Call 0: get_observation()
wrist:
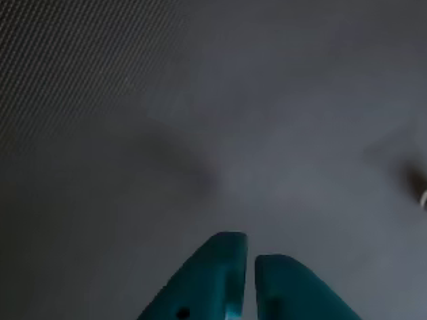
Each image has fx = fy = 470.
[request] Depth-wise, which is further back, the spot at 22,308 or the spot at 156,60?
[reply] the spot at 22,308
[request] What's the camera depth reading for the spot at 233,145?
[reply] approximately 15.8 centimeters
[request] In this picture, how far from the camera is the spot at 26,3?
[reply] approximately 11.6 centimeters
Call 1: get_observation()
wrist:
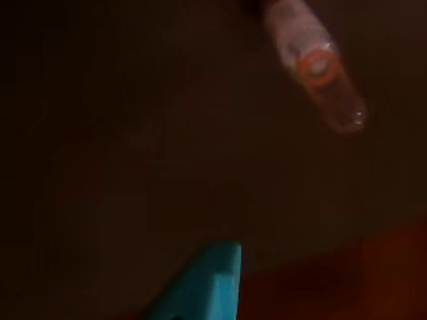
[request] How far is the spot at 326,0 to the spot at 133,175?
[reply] approximately 10.0 centimeters
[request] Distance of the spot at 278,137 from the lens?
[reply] approximately 18.8 centimeters
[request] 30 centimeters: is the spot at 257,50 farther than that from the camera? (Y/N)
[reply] N
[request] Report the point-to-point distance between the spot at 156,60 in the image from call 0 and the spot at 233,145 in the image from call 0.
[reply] approximately 4.1 centimeters
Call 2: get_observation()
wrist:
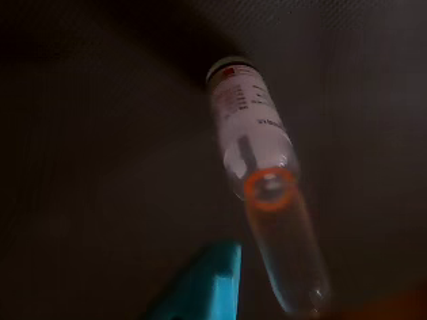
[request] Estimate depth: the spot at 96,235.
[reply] approximately 18.3 centimeters
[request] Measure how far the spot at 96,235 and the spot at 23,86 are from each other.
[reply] approximately 7.0 centimeters
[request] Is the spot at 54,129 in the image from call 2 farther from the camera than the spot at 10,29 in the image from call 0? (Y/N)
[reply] Y
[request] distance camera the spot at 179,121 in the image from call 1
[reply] approximately 17.7 centimeters
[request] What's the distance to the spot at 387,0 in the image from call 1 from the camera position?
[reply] approximately 15.4 centimeters
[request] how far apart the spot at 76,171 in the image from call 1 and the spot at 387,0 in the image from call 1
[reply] approximately 13.1 centimeters
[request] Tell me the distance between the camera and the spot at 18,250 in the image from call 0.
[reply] approximately 15.3 centimeters
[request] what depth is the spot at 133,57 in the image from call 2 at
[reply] approximately 13.3 centimeters
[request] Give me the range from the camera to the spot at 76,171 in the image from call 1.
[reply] approximately 18.7 centimeters
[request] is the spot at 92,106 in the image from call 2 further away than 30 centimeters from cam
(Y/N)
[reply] N
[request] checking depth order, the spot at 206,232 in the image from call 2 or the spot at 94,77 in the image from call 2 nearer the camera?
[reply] the spot at 94,77 in the image from call 2
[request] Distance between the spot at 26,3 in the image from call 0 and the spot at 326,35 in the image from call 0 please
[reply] approximately 8.7 centimeters
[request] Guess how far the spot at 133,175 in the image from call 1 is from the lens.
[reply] approximately 19.2 centimeters
